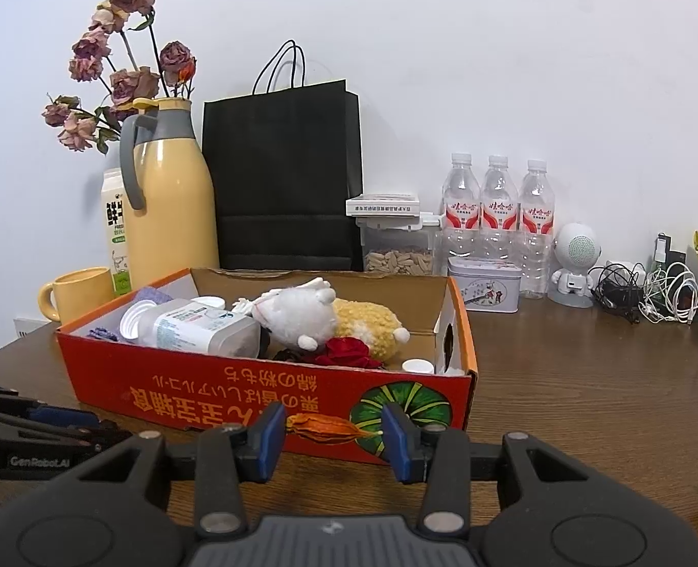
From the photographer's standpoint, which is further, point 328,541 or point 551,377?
point 551,377

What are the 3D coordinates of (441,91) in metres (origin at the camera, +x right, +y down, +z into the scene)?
(0.157, -0.327, 0.569)

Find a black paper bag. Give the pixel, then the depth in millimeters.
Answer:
(281,177), 552 millimeters

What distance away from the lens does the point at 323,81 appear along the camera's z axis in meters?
0.60

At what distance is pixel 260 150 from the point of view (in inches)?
21.71

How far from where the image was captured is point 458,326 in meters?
0.28

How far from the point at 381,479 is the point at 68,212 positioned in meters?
1.00

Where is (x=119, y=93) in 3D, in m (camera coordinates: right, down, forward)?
(-0.349, -0.307, 0.459)

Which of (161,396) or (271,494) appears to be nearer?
(271,494)

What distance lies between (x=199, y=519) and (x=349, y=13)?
2.403ft

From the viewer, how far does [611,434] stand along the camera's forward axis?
22.8 centimetres

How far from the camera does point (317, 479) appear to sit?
205 millimetres

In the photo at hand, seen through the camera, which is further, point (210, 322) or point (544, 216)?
point (544, 216)

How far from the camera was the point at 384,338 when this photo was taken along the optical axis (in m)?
0.32

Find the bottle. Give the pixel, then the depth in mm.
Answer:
[194,330], 255 mm

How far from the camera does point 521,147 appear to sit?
0.56 meters

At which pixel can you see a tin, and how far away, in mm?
(484, 285), 501 mm

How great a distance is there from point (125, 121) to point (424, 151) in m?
0.46

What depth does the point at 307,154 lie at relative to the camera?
0.53 m

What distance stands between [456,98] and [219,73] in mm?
442
